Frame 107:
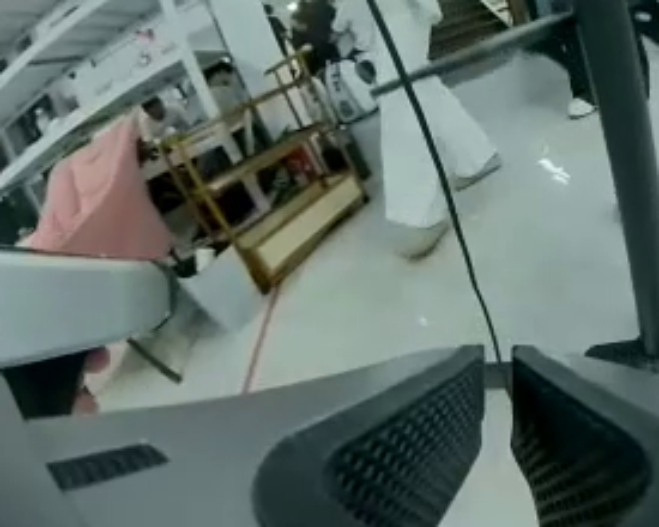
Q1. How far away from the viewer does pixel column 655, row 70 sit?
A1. 1.45 meters

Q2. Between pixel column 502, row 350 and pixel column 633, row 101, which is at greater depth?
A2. pixel column 502, row 350

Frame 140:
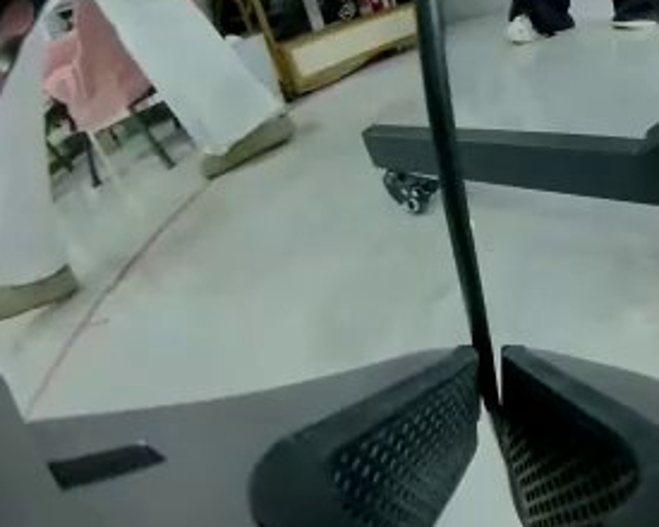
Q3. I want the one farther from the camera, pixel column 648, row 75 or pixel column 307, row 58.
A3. pixel column 307, row 58

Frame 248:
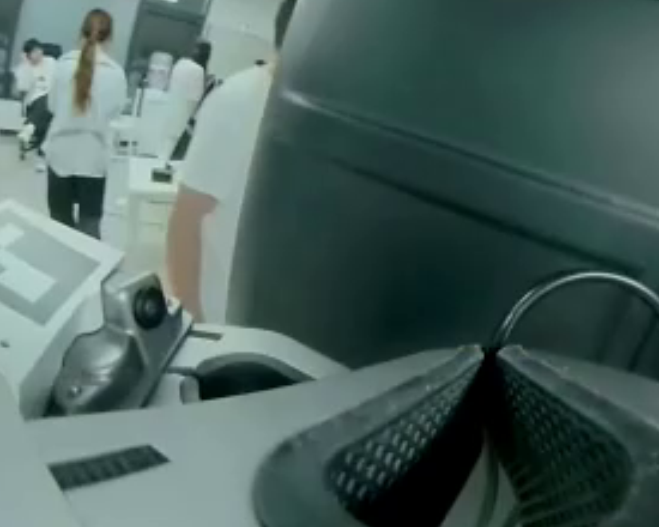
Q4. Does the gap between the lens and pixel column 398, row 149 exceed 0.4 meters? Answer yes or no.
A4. no

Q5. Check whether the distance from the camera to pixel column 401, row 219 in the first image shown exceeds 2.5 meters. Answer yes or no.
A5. no

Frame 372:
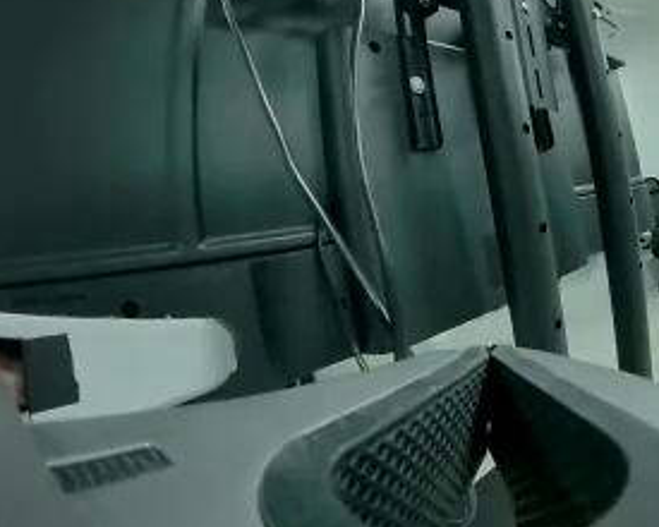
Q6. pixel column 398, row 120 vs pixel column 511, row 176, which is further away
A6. pixel column 398, row 120

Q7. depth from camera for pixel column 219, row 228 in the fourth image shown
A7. 0.31 meters

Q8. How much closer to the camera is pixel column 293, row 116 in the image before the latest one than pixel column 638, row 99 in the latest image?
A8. 2.09 meters

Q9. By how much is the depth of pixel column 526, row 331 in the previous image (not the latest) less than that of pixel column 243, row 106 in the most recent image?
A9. 0.14 meters

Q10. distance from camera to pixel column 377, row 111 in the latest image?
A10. 0.32 meters

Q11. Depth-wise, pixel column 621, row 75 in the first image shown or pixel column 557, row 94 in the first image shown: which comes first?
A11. pixel column 621, row 75 in the first image shown

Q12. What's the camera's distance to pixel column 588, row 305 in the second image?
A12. 0.26 meters

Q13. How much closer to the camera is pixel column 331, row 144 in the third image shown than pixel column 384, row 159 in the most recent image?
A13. 0.11 meters

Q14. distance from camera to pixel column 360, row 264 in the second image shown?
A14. 0.45 meters

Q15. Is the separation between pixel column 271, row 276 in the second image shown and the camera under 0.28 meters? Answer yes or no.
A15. no

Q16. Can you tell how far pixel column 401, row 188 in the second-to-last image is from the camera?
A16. 0.19 meters

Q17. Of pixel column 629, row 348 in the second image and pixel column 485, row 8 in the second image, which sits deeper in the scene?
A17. pixel column 485, row 8 in the second image

